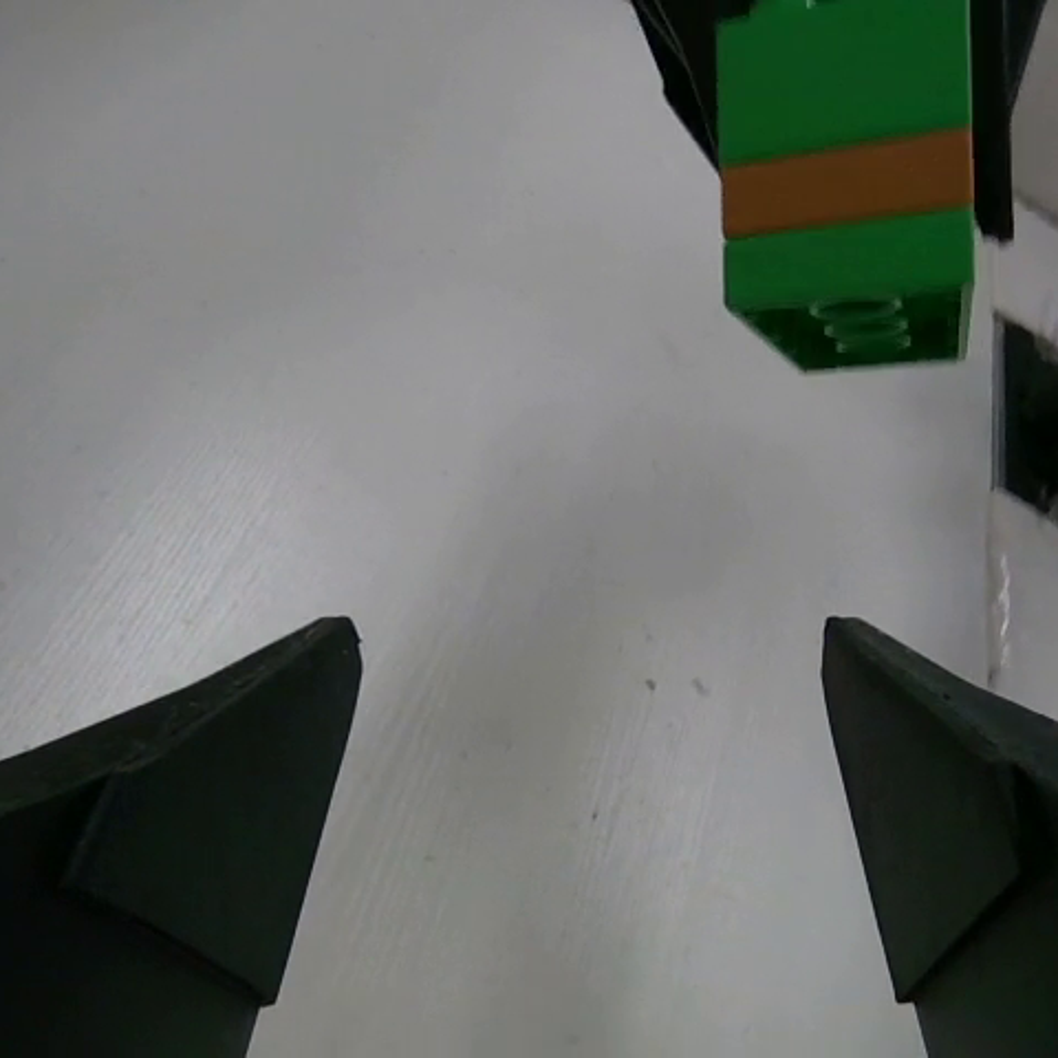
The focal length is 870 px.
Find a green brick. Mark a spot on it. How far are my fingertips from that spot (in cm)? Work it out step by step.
Where the fingertips would meet: pixel (585, 635), depth ≈ 14.9 cm
Green brick: pixel (821, 76), depth ≈ 10.8 cm
Forward = object depth - fingertip depth = 10.8 - 14.9 = -4.1 cm
Right of the fingertips ≈ 3.1 cm
Down from the fingertips ≈ -7.5 cm
Straight-line distance = √(forward² + right² + down²) = √((-4.1)² + 3.1² + (-7.5)²) = 9.1 cm
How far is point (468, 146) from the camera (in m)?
0.53
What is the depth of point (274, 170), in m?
0.46
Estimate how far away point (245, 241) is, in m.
0.43
